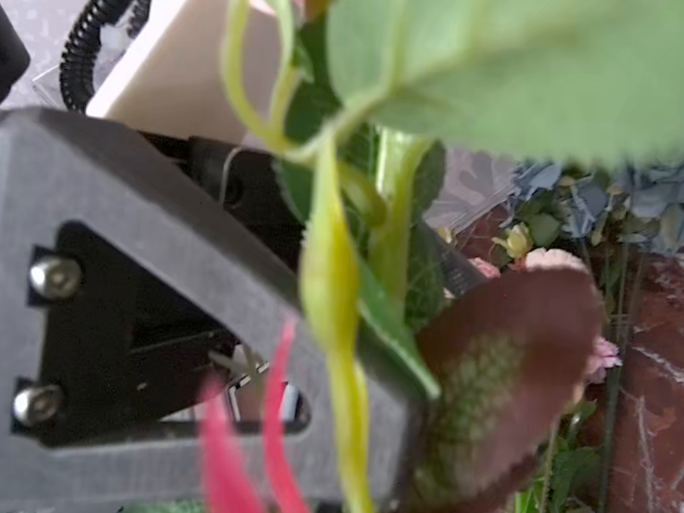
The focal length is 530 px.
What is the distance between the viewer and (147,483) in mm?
92

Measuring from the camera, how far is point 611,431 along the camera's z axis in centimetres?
47.3

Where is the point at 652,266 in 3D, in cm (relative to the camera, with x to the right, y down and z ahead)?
(33.0, 0.8, 55.4)

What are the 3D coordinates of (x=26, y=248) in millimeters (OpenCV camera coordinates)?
(-53, -2, 91)

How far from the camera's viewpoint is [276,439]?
8.5 centimetres

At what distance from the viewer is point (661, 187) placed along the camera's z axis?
472 mm

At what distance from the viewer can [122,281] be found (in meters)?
0.102

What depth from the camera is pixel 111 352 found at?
104 millimetres

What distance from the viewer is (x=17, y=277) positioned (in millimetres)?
92

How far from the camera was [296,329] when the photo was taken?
0.082m

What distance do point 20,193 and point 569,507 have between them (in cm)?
47.2

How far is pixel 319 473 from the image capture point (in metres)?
0.083

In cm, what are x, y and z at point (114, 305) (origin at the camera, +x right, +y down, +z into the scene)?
(-4.3, 0.8, 10.2)
